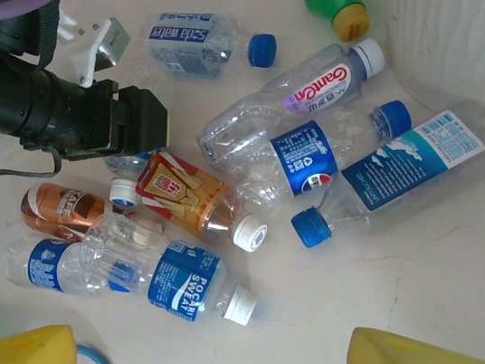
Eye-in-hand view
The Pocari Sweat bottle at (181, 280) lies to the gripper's left.
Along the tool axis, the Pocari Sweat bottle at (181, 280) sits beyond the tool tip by 17 centimetres.
